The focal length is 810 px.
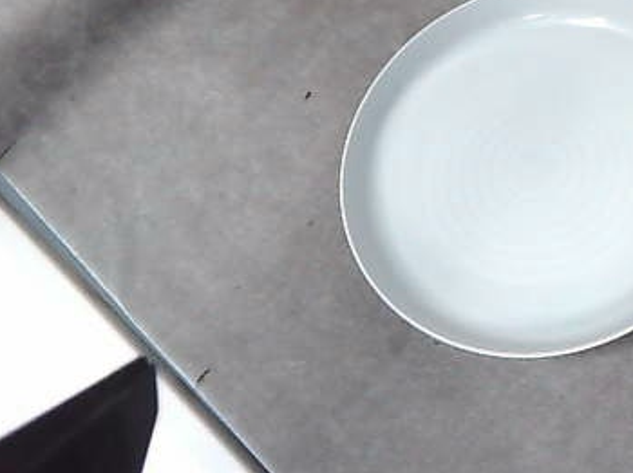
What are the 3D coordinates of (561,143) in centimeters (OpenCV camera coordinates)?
(11.4, -4.3, 36.9)

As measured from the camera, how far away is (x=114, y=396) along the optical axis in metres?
0.113

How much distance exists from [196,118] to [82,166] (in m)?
0.080

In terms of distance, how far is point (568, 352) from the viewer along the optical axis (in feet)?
1.064

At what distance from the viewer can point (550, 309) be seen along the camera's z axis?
13.61 inches

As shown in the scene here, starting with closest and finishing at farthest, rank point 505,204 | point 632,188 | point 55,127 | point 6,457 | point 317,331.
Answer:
1. point 6,457
2. point 632,188
3. point 505,204
4. point 317,331
5. point 55,127

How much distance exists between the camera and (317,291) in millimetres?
407

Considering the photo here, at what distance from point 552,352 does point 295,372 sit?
5.03 inches

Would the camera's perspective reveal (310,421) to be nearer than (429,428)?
No

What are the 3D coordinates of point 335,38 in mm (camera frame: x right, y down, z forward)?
(10, -112, 456)

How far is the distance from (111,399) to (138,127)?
0.408 m

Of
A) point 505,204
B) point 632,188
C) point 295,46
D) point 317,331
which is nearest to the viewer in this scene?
point 632,188

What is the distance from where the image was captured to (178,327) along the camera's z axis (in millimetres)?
438

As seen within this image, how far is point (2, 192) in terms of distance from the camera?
1.829ft

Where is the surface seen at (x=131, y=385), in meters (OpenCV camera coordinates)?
(-0.025, 0.020, 0.117)

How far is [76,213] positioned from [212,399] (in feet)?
0.509

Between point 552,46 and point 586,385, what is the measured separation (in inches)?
6.49

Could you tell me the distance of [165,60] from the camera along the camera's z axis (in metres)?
0.512

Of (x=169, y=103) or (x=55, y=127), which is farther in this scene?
(x=55, y=127)

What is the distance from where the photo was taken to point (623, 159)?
352mm

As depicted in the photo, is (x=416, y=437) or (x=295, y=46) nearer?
(x=416, y=437)

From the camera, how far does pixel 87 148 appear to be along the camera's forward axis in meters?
0.514

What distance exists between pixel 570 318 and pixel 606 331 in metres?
0.018
